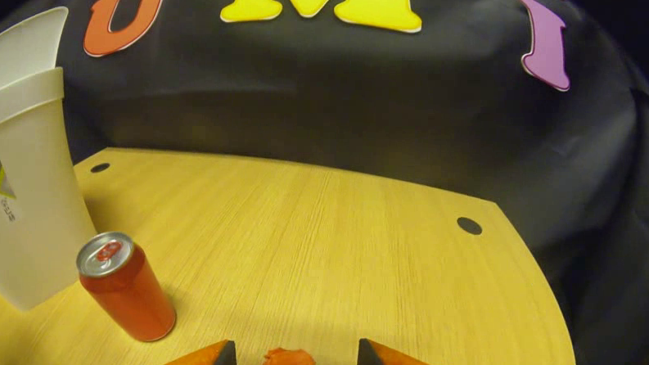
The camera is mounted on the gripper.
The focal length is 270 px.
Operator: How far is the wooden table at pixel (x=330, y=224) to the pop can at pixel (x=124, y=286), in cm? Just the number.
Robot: 29.1
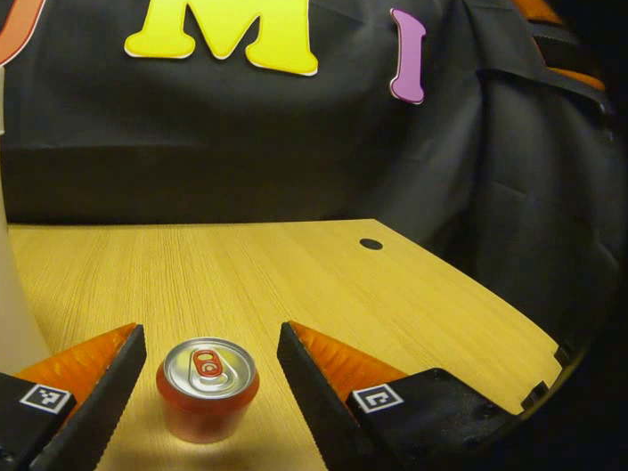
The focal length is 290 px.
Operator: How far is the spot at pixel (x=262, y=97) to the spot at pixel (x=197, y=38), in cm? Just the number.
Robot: 15.8
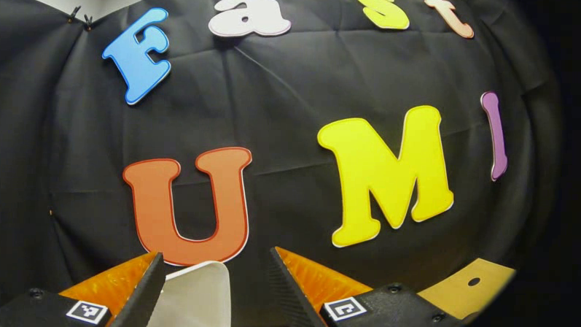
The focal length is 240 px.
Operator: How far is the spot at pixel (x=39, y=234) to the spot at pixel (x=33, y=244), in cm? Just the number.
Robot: 3.8
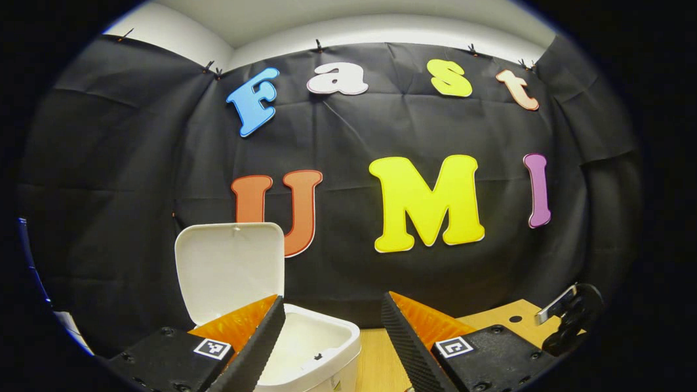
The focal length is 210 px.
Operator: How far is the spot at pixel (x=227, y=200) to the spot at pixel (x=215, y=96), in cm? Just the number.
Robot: 57.5
